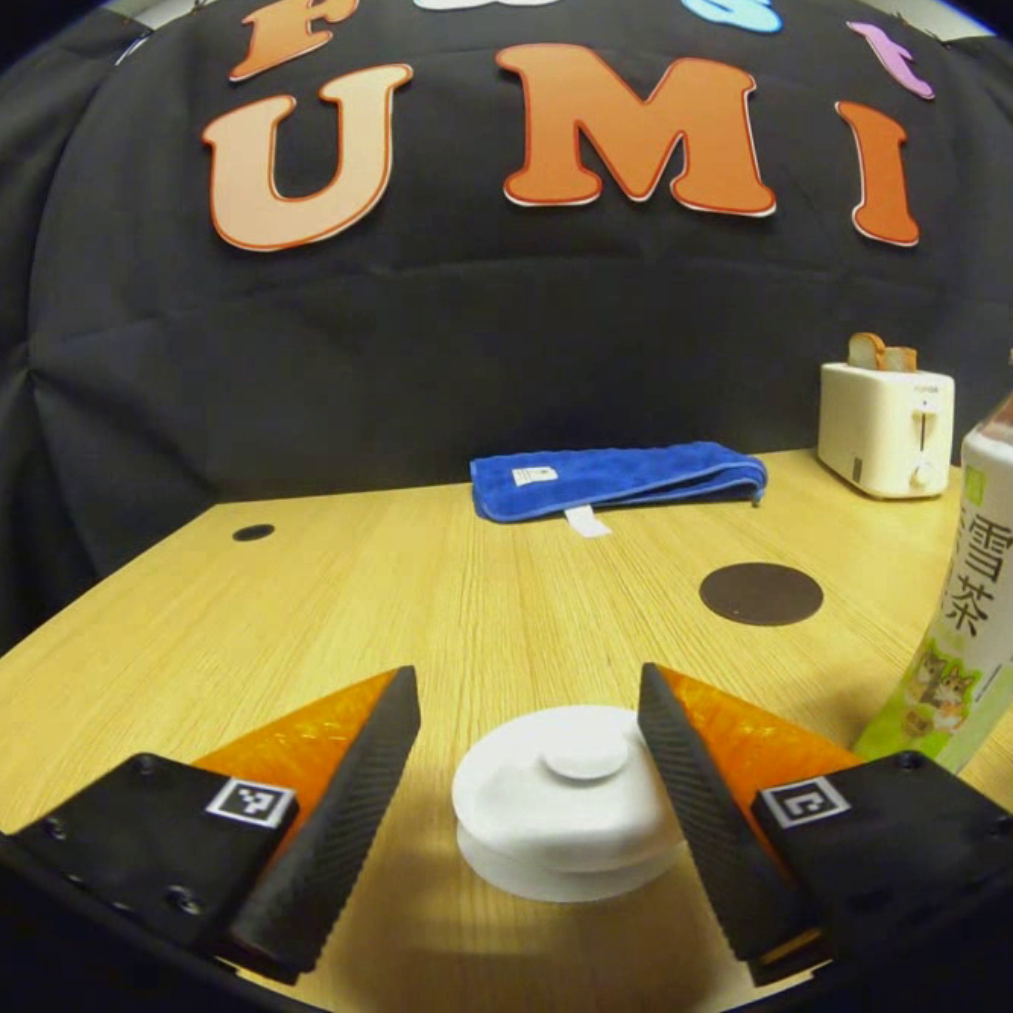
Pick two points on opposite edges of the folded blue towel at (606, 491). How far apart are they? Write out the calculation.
Real size ≈ 32.5 cm
Edges: (473, 500), (765, 481)
Apparent size = √((765 − 473)² + (500 − 481)²) = 293 px
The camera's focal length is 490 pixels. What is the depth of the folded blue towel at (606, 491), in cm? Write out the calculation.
Distance from the camera = focal length × real size ÷ apparent size = 490 × 32.5 ÷ 293 = 54.4 cm
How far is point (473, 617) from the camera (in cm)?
34.4
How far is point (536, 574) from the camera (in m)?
0.403
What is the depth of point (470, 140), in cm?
46.6
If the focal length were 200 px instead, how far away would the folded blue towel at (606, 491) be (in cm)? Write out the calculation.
Distance from the camera = focal length × real size ÷ apparent size = 200 × 32.5 ÷ 293 = 22.2 cm
